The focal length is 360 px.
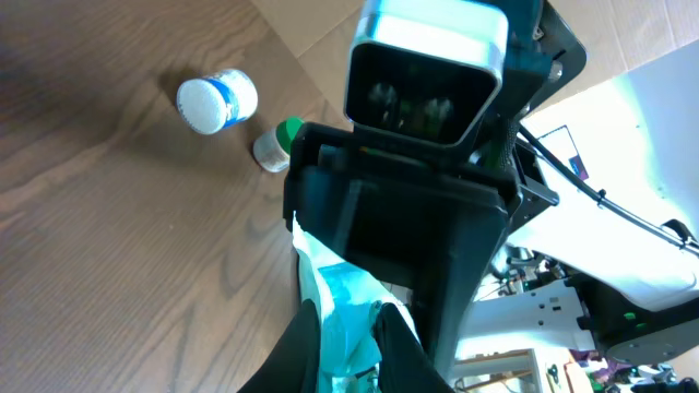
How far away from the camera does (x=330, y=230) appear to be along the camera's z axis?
0.421 feet

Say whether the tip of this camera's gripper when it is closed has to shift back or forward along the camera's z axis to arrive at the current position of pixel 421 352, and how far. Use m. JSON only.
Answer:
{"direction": "back", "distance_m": 0.028}

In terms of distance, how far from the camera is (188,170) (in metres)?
0.480

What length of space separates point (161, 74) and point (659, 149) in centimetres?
267.7

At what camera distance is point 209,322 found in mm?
422

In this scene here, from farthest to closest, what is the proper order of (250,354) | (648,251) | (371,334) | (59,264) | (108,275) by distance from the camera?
(250,354) → (108,275) → (59,264) → (648,251) → (371,334)

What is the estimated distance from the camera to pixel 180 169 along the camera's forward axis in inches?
18.48

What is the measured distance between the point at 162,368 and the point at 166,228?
154 millimetres

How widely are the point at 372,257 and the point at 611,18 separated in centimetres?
75.9

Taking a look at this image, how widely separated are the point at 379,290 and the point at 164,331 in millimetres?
369

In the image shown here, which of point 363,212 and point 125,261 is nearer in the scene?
point 363,212

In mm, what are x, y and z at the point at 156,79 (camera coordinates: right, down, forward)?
(-275, -165, 494)

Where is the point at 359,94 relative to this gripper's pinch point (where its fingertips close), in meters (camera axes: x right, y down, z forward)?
(0.003, -0.068, 0.023)

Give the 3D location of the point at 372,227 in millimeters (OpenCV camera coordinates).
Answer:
(9, 13, 152)

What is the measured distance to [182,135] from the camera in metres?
0.494

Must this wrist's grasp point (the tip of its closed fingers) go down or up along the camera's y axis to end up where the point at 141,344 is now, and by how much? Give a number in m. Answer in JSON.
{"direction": "down", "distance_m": 0.115}

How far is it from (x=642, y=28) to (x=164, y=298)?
0.888m

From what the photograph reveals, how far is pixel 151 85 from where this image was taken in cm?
48.2

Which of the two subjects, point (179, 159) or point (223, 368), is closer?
point (223, 368)

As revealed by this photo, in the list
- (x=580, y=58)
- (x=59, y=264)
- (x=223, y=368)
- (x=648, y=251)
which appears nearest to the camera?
(x=580, y=58)

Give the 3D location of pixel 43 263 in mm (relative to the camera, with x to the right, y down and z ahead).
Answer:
(-278, 60, 315)

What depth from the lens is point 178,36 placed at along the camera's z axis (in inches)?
22.02

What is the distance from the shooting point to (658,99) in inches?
82.52

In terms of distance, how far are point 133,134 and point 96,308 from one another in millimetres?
209

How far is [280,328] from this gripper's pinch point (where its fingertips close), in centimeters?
44.8

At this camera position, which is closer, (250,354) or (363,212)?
(363,212)

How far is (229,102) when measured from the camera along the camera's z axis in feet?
1.594
